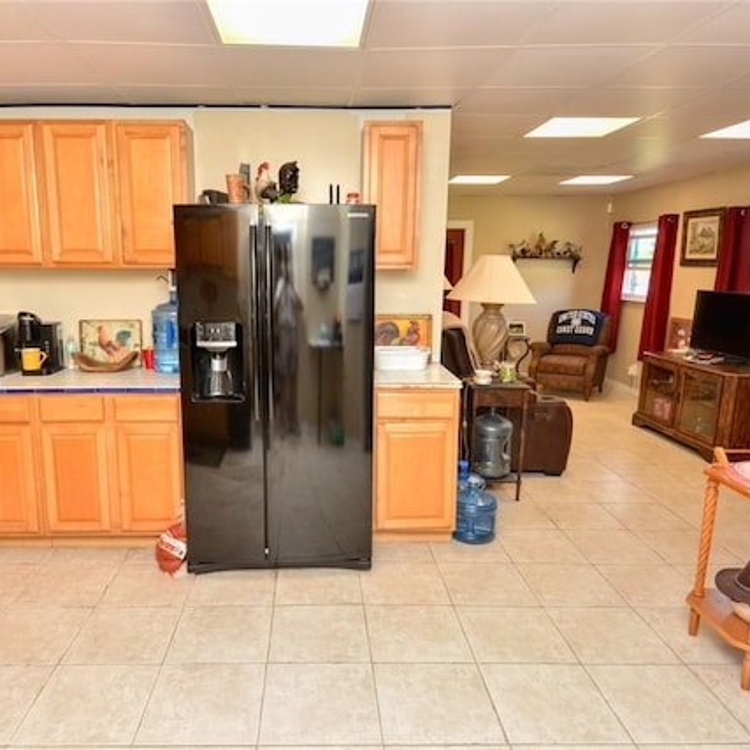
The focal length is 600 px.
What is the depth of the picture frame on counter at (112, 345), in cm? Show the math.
Edges: (78, 344), (143, 344)
Actual span ≈ 39.2 cm
Span in the image = 143 - 78 = 65 px
Depth = focal length × actual span / span in the image = 600 × 39.2 / 65 = 361.8 cm
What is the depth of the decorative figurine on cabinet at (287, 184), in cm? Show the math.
Edges: (290, 161), (288, 202)
Actual span ≈ 21.1 cm
Span in the image = √((290 - 288)² + (202 - 161)²) = 41 px
Depth = focal length × actual span / span in the image = 600 × 21.1 / 41 = 308.8 cm
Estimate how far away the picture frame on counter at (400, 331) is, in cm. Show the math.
Edges: (375, 329), (432, 332)
Actual span ≈ 35.5 cm
Span in the image = √((432 - 375)² + (332 - 329)²) = 57 px
Depth = focal length × actual span / span in the image = 600 × 35.5 / 57 = 373.7 cm
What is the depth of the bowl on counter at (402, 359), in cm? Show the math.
Edges: (374, 358), (429, 358)
Actual span ≈ 31.5 cm
Span in the image = 429 - 374 = 55 px
Depth = focal length × actual span / span in the image = 600 × 31.5 / 55 = 343.6 cm
